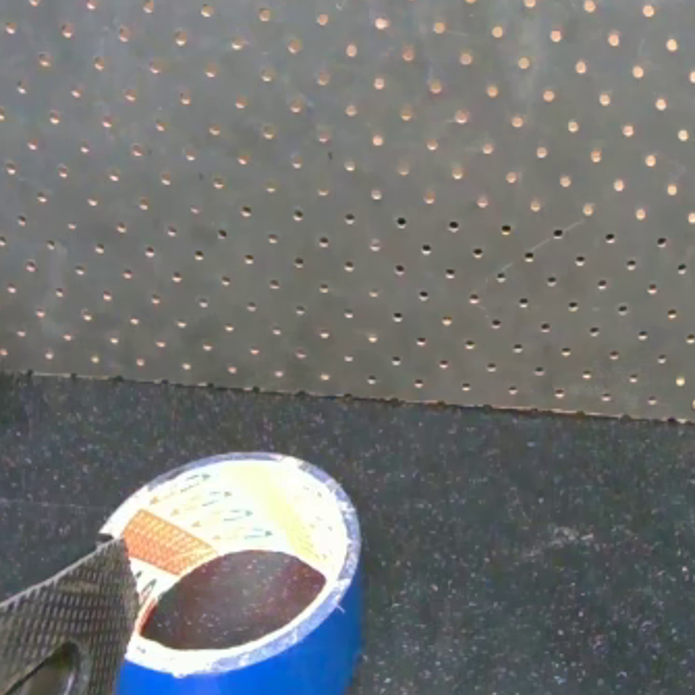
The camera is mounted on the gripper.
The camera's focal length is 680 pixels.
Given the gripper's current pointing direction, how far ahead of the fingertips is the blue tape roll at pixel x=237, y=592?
113mm

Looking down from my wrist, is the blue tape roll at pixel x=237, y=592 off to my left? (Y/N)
Y

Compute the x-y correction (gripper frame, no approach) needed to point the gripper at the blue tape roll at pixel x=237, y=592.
left by 86mm; down by 142mm

